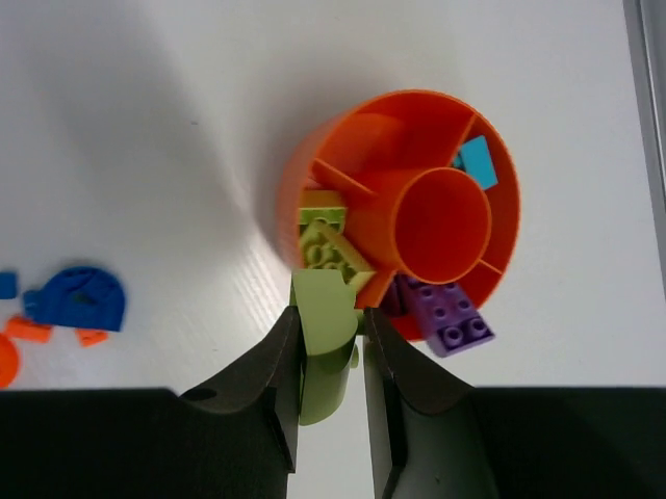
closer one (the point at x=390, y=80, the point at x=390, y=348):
point at x=390, y=348
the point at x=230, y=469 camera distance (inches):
2
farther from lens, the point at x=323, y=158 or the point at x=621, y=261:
point at x=621, y=261
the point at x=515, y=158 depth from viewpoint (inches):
15
